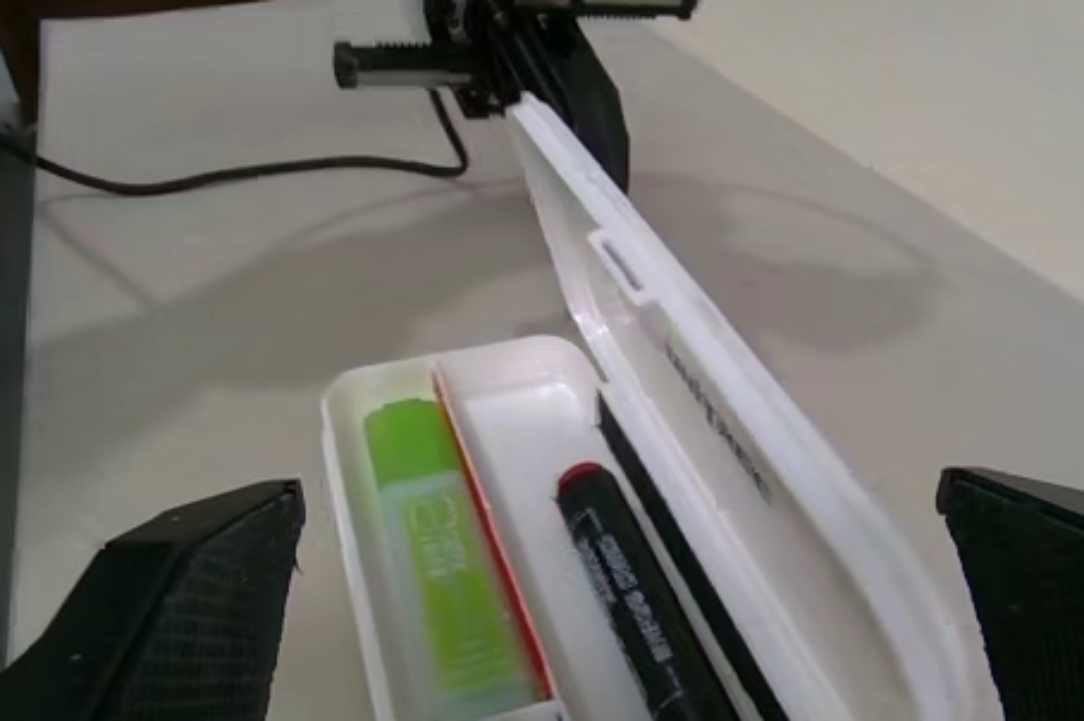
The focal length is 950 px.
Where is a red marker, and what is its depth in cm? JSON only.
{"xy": [674, 660], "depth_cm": 21.8}
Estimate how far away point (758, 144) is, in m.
0.474
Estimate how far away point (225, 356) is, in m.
0.332
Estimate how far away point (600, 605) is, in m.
0.252
